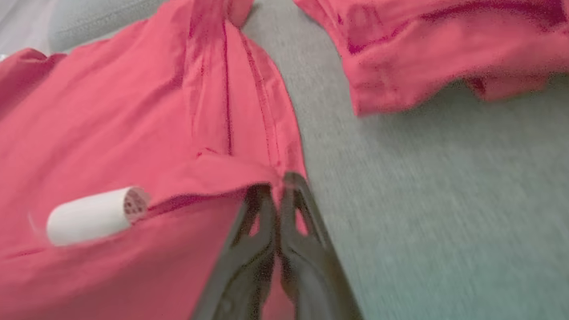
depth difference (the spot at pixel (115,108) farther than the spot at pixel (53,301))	92mm.
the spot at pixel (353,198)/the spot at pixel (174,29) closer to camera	The spot at pixel (353,198).
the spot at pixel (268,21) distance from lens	271mm.
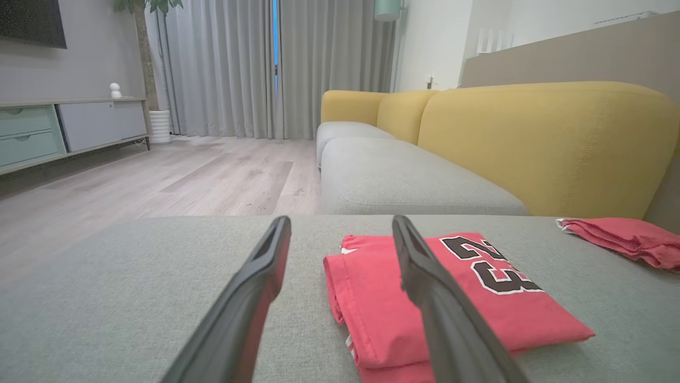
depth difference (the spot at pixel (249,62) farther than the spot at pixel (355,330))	3099mm.
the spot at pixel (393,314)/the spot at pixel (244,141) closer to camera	The spot at pixel (393,314).
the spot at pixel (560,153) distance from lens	671mm.
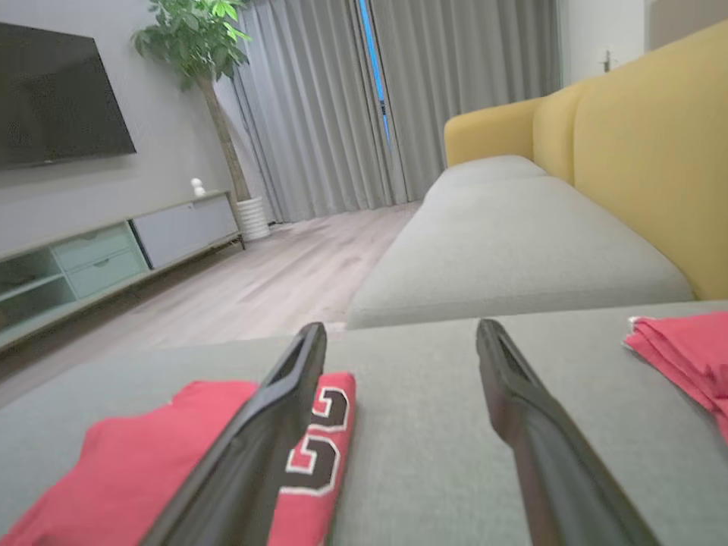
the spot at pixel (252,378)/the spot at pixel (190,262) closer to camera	The spot at pixel (252,378).
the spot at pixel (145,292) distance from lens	2562mm.
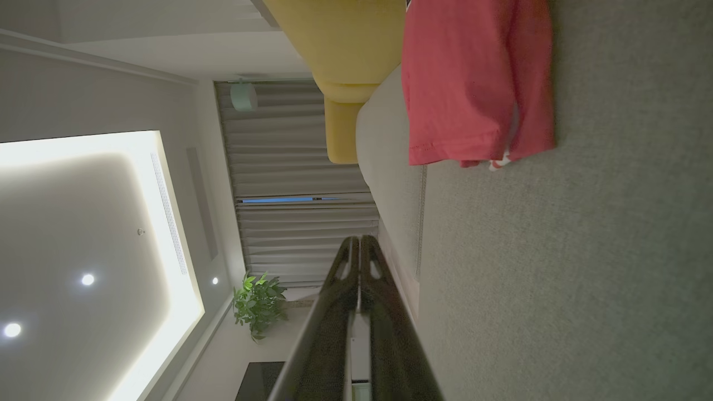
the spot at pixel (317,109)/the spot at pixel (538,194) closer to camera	The spot at pixel (538,194).
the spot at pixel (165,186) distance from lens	2797mm.
